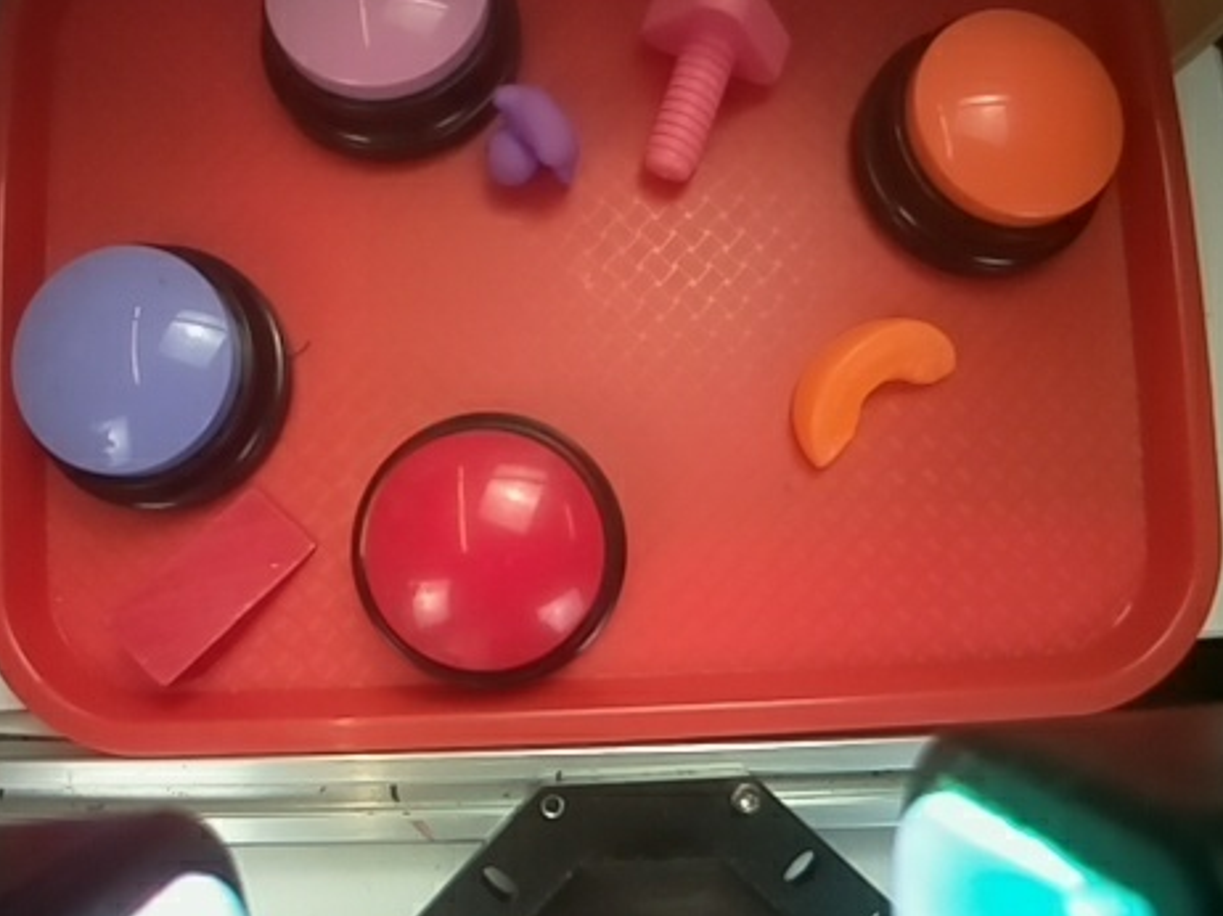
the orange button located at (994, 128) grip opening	7.1 cm
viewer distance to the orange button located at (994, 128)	26.6 cm
